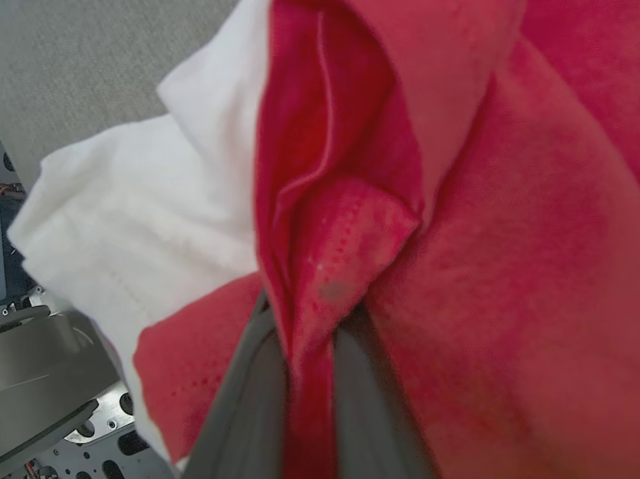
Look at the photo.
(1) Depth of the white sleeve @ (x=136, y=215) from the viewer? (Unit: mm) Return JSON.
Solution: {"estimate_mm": 132}
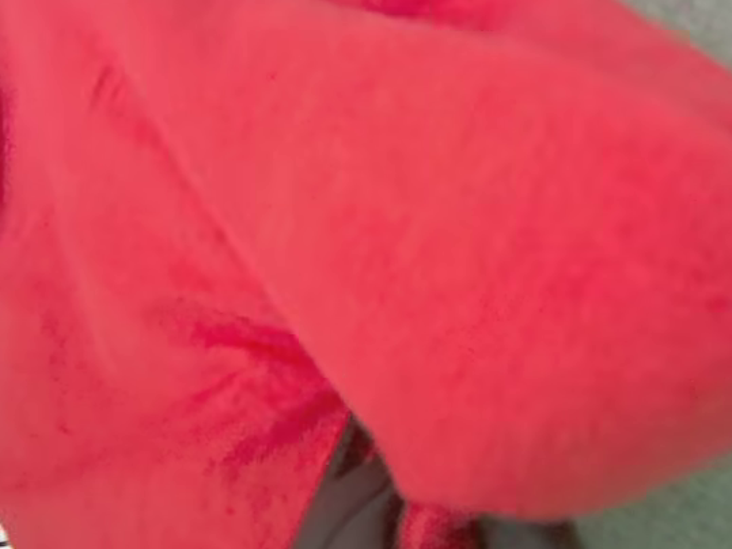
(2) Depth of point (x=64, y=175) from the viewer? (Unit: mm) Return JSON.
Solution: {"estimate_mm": 150}
